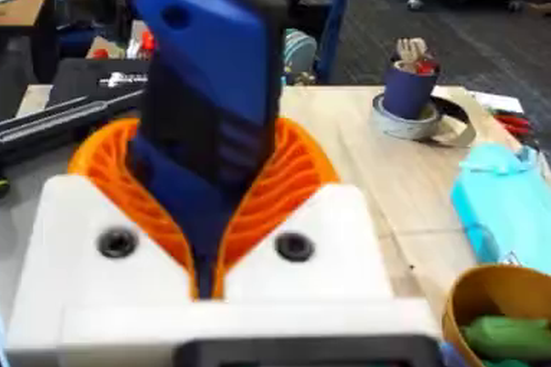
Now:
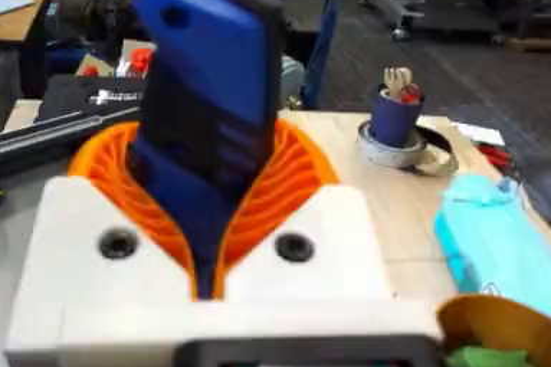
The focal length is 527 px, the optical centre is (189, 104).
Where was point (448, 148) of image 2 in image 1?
[465, 119]
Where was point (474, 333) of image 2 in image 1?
[493, 302]
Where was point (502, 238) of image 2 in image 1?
[521, 207]
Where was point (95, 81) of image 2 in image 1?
[105, 64]
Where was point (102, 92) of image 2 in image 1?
[112, 74]
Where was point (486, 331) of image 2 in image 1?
[506, 300]
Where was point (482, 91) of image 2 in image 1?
[500, 58]
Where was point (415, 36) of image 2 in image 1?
[430, 5]
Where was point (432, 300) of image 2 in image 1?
[450, 271]
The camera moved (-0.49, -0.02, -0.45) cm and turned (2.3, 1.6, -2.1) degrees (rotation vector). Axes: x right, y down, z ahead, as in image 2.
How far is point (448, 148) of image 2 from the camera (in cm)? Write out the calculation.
Same point in image 1: (465, 119)
Lens distortion: small
Without the rotation = (465, 119) rotated by (-2.3, -1.6, 2.1) degrees = (446, 150)
Disparity in x = 446 - 448 = -2 px, too small to triangulate
Depth by eye ≈ 83.9 cm
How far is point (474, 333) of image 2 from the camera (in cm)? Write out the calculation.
Same point in image 1: (493, 302)
Lens distortion: small
Without the rotation = (493, 302) rotated by (-2.3, -1.6, 2.1) degrees = (471, 334)
Disparity in x = 471 - 474 = -3 px, too small to triangulate
Depth by eye ≈ 48.8 cm
